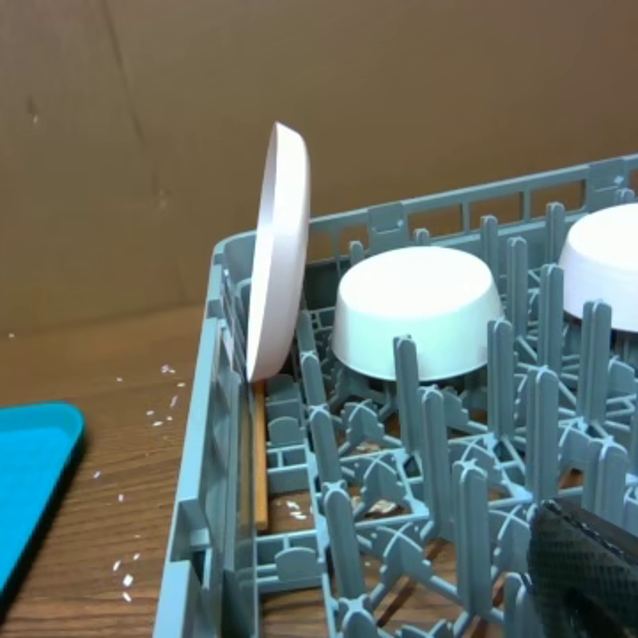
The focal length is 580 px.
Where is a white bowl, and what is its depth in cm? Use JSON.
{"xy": [419, 293], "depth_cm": 35.4}
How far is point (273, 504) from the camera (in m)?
0.35
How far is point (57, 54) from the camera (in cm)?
54.0
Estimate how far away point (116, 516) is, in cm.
37.0
